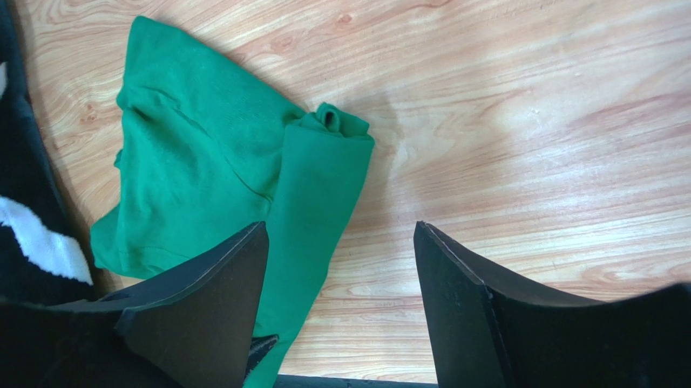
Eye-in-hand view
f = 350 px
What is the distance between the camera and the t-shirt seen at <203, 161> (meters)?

0.273 m

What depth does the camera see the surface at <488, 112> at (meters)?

0.203 m

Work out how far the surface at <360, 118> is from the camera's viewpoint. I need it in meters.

0.234 m

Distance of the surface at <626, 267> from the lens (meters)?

0.190 m

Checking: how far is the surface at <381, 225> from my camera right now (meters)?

0.243 m

